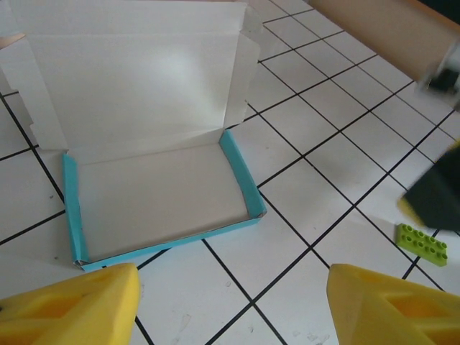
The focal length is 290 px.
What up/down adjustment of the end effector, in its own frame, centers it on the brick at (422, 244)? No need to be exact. 17 cm down.
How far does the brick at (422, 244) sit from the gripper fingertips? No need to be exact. 37 cm.
